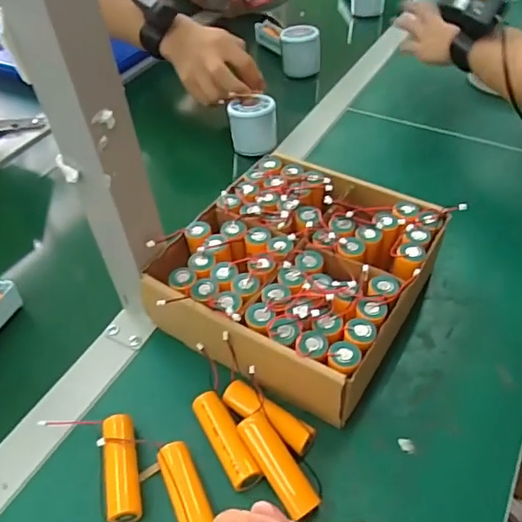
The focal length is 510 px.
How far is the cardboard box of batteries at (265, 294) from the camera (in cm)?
43.9
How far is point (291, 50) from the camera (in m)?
0.77
